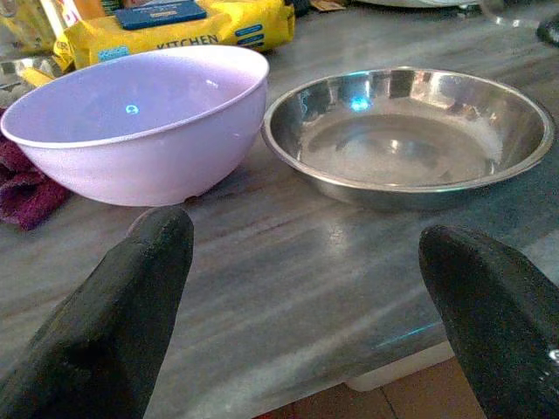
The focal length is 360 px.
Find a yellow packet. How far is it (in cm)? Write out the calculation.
Pixel: (260, 25)
Edge pixels: (57, 41), (293, 19)
Span in the image = √((293 - 57)² + (41 - 19)²) = 237 px
Actual span ≈ 25.1 cm
Depth = focal length · actual span / span in the image = 360 · 25.1 / 237 = 38.1 cm
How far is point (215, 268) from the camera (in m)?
0.17
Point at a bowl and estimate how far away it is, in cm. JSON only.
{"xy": [106, 153], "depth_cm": 15.0}
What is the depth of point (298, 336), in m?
0.14
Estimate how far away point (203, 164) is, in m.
0.18
